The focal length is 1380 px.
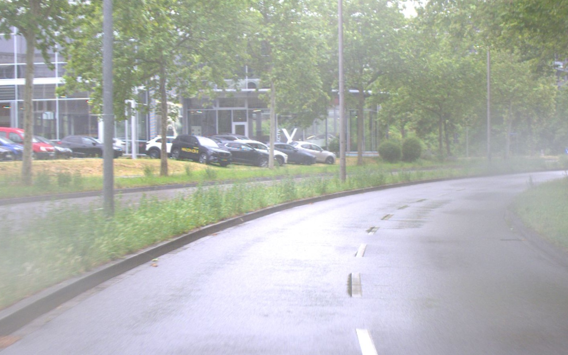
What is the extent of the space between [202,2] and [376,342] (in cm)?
4795

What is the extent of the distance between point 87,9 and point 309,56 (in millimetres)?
26420

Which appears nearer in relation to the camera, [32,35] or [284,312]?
[284,312]

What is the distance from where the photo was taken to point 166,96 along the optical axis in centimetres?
6451

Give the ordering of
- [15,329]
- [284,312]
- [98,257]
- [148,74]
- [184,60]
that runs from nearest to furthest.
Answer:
1. [15,329]
2. [284,312]
3. [98,257]
4. [184,60]
5. [148,74]

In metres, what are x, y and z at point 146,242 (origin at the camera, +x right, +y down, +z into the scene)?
(-1.95, 0.91, 19.49)

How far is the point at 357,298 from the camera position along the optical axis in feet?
51.3

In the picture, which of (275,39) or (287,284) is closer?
(287,284)

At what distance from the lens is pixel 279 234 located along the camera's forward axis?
27453 mm

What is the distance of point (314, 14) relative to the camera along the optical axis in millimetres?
72929

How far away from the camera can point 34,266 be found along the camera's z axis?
47.1ft

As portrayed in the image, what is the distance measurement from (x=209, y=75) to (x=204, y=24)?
10191 millimetres

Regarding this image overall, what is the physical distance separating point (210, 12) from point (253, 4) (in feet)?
17.5

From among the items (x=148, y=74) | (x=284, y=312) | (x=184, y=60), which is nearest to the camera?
(x=284, y=312)

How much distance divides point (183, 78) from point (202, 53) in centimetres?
416

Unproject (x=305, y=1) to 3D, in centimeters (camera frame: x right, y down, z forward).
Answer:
(116, -923, 7308)

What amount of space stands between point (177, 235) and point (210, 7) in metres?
36.7

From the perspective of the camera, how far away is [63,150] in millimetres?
71816

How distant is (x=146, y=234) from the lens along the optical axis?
20.3 m

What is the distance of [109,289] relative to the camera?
16045 millimetres

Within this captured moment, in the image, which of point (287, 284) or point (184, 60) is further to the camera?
point (184, 60)

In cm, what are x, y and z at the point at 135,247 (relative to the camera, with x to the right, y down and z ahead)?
(-204, 96, 1903)

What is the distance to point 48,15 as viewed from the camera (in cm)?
4647
